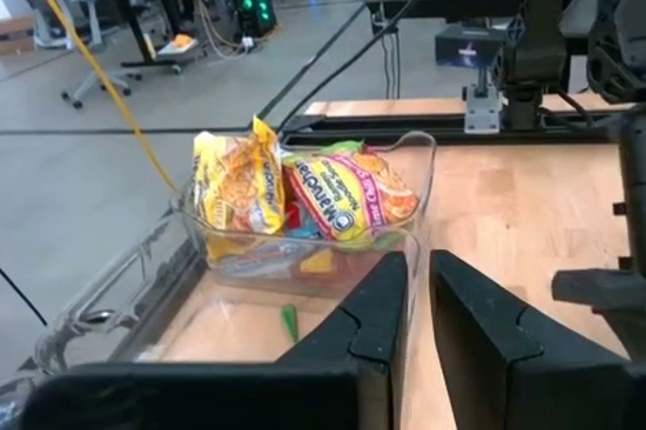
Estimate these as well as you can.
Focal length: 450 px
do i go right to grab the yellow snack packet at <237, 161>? Nope
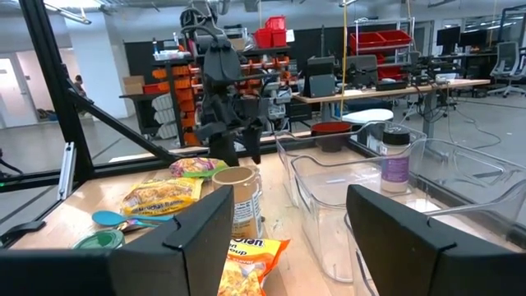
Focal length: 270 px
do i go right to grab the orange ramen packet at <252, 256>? Nope
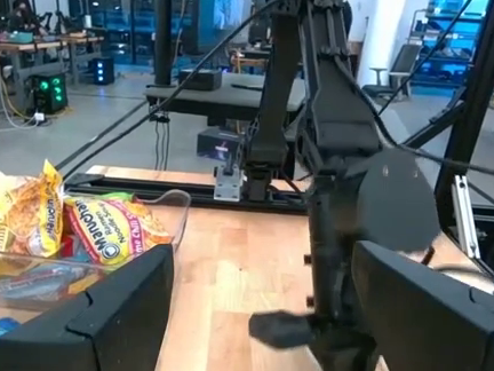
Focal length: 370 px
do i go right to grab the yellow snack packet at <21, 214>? Nope
